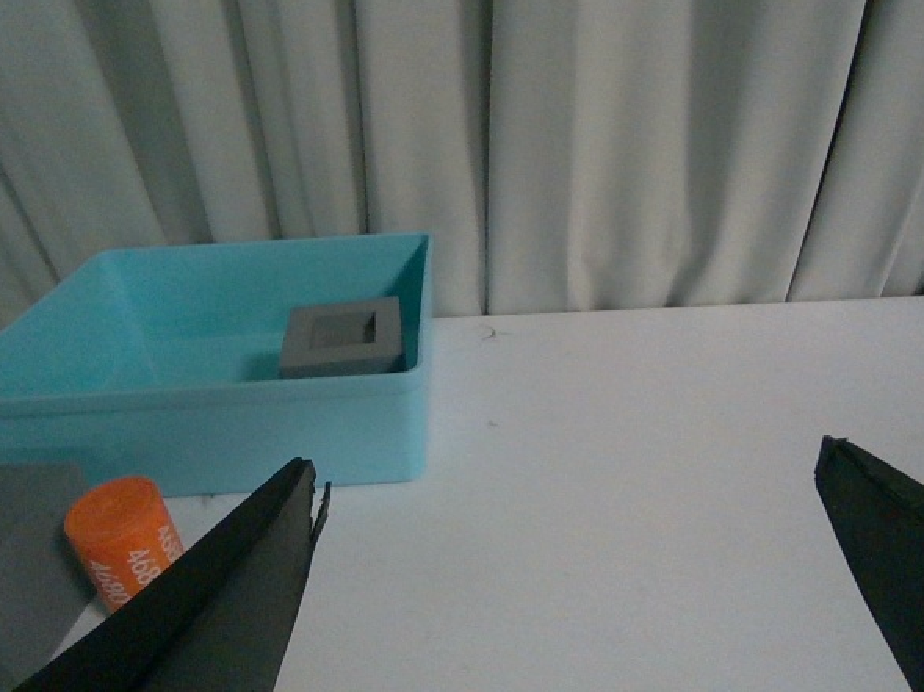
Q: Which of the square-recess cube and the orange cylinder sits nearer to my fingertips? Reply in plain English.
A: The orange cylinder — that one's closer.
